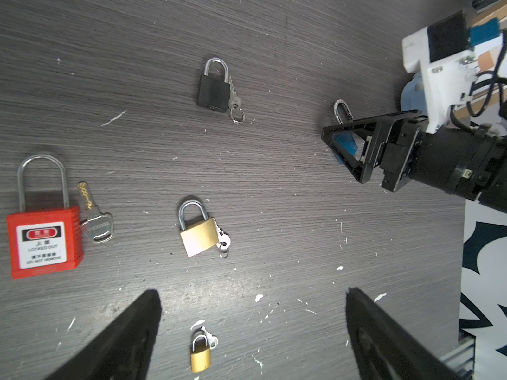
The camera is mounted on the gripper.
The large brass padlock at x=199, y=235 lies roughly fourteen centimetres from the fingertips.
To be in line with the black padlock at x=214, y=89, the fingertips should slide three centimetres left.
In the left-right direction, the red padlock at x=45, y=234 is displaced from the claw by sixteen centimetres left.
